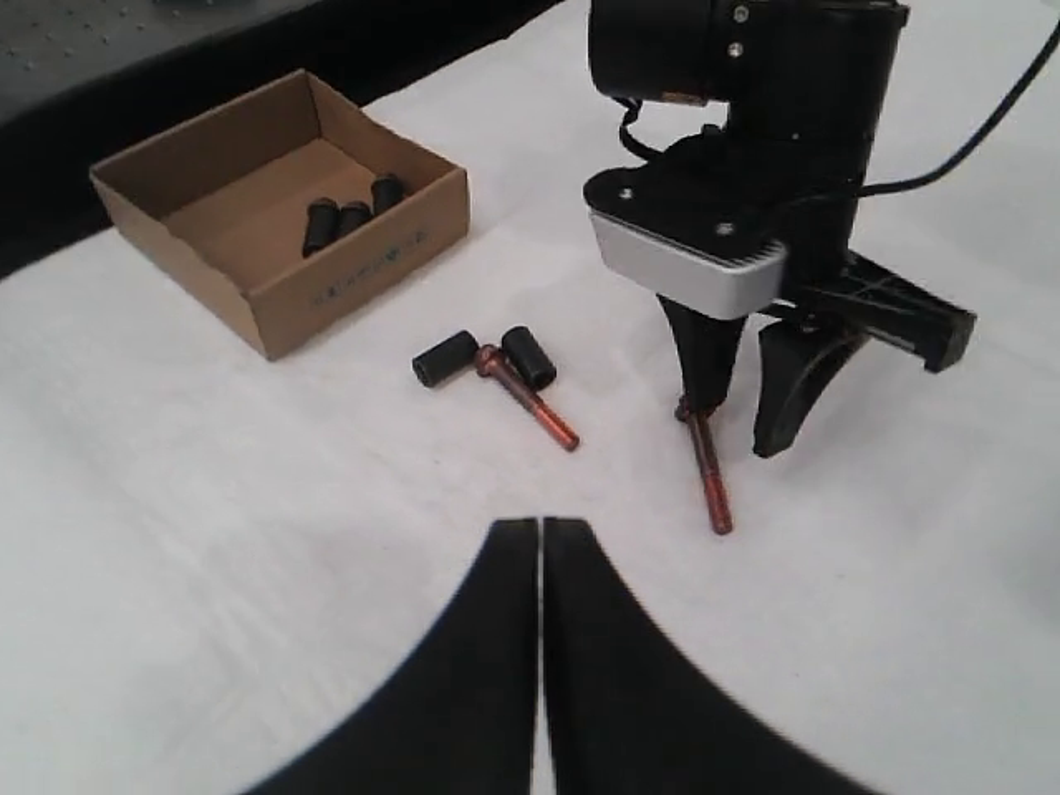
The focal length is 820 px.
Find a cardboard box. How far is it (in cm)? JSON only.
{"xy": [356, 274], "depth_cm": 44.5}
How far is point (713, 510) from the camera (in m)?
0.385
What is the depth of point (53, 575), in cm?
37.3
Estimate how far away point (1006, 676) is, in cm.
35.1
